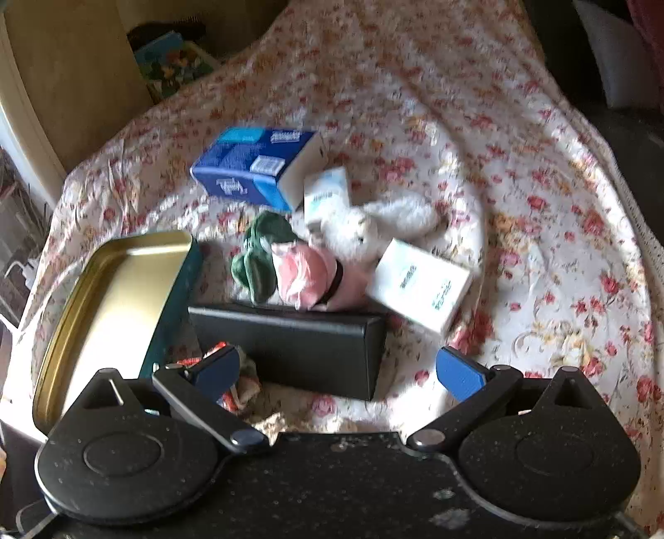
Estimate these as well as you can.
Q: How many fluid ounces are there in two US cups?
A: 16 fluid ounces
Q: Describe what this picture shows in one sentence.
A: A black gripper is held over a flower-patterned cover with boxes, a shallow metal tray and some soft items lying on it.
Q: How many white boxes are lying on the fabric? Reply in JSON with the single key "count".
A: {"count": 2}
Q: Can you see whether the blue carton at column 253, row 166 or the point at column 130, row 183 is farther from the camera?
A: The point at column 130, row 183
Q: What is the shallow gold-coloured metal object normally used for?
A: Holding or storing things
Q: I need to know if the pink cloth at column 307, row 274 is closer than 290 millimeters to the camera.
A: Yes
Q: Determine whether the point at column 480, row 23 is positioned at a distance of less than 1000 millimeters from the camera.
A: Yes
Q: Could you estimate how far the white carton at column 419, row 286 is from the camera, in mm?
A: 230 millimeters
